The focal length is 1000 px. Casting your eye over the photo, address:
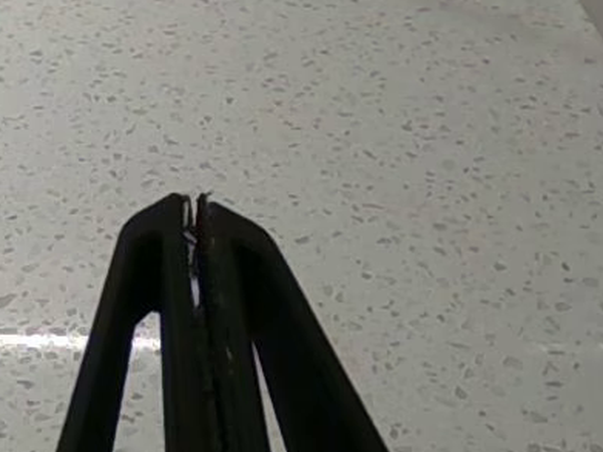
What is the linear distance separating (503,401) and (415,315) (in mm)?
35

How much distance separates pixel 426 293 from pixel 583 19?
0.599ft

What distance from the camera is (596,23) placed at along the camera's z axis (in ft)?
1.389

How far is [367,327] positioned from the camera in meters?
0.286

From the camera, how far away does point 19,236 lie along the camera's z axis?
0.973 feet

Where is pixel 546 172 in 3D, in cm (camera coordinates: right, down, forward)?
(7.9, -1.8, 35.0)

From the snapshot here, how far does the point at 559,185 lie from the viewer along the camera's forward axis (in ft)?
1.133

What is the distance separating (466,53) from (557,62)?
0.110 ft

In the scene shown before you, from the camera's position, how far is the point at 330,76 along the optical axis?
38.2cm

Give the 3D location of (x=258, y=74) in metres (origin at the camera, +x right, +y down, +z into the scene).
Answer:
(-0.018, -0.057, 0.380)

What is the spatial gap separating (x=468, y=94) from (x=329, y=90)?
5.0 cm

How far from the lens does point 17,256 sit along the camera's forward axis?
290 millimetres

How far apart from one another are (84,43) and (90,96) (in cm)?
3.7

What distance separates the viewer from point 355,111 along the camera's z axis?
1.199ft

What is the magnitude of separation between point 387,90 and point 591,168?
75 mm

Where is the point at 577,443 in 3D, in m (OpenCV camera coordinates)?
(0.069, 0.056, 0.266)

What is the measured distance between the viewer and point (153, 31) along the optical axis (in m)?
0.400

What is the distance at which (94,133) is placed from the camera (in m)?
0.342
